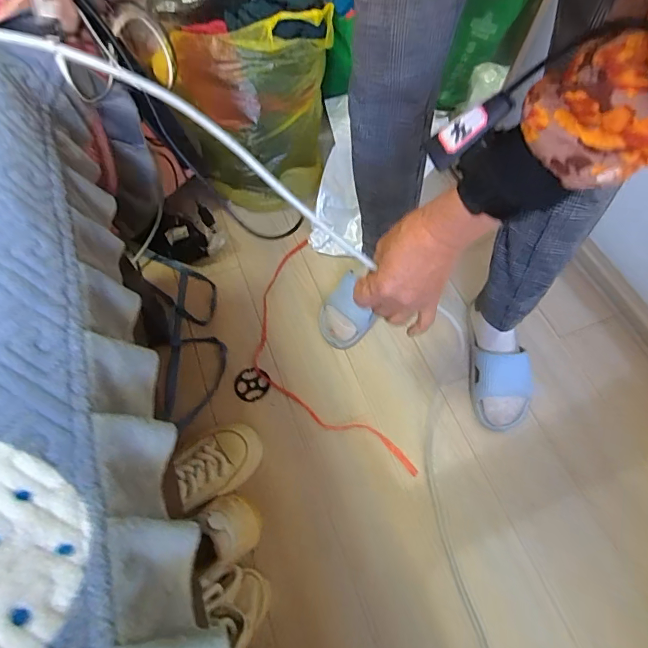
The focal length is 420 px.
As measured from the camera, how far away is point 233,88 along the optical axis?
0.753m

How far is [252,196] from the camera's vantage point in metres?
0.894

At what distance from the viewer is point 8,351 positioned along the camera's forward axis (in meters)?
0.218

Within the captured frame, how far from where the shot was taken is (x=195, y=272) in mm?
856

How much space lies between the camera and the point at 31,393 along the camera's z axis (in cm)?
21.3

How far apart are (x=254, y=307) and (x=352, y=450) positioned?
0.331 metres

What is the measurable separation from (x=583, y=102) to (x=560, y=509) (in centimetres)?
65.8

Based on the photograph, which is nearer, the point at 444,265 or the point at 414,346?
the point at 444,265

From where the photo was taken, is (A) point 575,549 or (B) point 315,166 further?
(B) point 315,166

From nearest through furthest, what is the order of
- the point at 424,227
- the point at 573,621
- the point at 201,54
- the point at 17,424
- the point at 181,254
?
1. the point at 17,424
2. the point at 424,227
3. the point at 573,621
4. the point at 201,54
5. the point at 181,254

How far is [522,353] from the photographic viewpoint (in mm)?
726

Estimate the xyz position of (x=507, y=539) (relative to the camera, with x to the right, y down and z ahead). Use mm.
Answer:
(286, 336, 651)

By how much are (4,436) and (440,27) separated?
537 mm

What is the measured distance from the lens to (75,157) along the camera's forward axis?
347 millimetres

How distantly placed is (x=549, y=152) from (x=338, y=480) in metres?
0.588

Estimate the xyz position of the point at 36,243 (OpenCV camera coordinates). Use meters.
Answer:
(-0.176, -0.049, 0.256)

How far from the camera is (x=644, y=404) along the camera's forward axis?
76.7 centimetres

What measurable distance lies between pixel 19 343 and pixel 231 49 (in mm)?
706

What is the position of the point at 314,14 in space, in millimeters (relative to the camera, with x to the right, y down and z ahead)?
(-16, -539, 730)

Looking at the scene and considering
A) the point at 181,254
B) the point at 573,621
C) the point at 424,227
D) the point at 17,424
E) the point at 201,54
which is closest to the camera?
the point at 17,424

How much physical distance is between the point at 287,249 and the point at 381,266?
1.716ft

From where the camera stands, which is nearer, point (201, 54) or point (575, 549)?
point (575, 549)

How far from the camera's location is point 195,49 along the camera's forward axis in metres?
0.733
